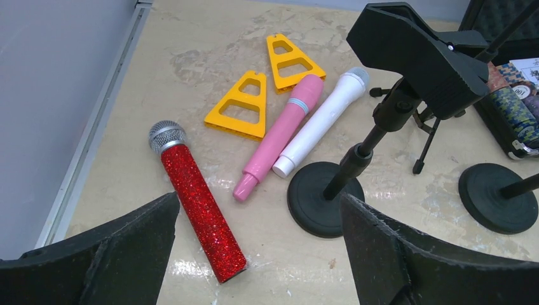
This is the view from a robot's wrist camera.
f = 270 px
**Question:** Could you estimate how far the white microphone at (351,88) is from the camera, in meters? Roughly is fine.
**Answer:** 0.44 m.

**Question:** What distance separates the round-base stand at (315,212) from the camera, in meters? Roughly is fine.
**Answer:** 0.37 m.

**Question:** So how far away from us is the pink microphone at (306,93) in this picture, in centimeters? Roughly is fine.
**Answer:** 42 cm.

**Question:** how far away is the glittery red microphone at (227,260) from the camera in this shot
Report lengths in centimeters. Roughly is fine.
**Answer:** 31 cm.

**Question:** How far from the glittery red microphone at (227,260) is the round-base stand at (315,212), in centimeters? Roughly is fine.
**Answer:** 13 cm.

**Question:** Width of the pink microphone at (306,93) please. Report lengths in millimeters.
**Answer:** 32 mm.

